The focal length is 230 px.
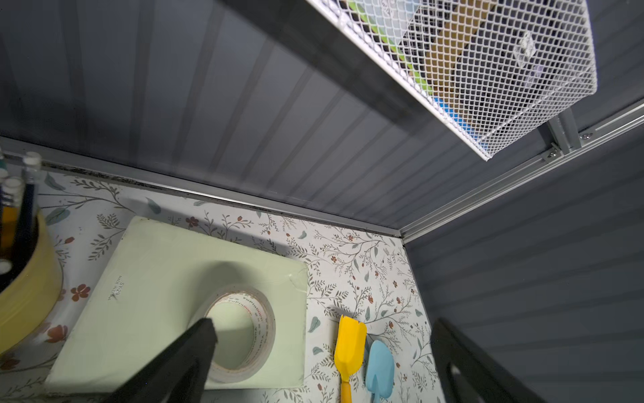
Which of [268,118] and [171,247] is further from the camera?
[268,118]

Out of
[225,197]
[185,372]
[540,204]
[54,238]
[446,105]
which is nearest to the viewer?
[185,372]

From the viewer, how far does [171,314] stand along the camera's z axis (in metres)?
0.271

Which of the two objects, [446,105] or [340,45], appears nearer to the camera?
[446,105]

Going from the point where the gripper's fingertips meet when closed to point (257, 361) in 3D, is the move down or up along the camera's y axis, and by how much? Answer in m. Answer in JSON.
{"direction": "down", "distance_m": 0.124}

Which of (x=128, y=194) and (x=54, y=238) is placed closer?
(x=54, y=238)

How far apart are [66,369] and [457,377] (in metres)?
0.321

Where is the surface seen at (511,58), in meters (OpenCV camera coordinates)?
(0.174, -0.122, 0.206)

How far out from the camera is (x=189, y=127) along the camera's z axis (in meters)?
0.335

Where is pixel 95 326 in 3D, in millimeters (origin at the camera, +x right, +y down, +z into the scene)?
(-230, 120, 228)

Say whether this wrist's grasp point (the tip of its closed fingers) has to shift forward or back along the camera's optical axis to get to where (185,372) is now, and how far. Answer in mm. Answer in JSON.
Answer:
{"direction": "back", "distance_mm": 18}

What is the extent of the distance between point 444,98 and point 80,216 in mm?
444

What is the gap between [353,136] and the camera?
0.402 metres

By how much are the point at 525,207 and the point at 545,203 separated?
3.8cm

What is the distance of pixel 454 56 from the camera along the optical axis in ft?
0.658

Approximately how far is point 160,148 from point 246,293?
0.839 ft

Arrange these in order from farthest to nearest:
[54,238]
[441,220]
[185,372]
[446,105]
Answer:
1. [441,220]
2. [54,238]
3. [446,105]
4. [185,372]

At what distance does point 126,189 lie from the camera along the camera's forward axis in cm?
33.8

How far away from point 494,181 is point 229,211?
667 mm

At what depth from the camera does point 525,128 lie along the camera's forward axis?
25.2cm

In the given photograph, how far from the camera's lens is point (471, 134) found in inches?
9.65

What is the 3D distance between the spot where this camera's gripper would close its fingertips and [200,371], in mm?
48

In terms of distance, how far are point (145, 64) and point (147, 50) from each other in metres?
0.017

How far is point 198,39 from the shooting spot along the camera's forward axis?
0.247m

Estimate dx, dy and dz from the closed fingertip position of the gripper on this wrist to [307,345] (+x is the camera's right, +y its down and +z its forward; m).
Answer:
(-0.026, 0.185, 0.298)

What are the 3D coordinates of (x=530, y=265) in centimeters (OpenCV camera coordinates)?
(49.5, 14.4, 53.3)

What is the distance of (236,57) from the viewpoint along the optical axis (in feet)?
0.878
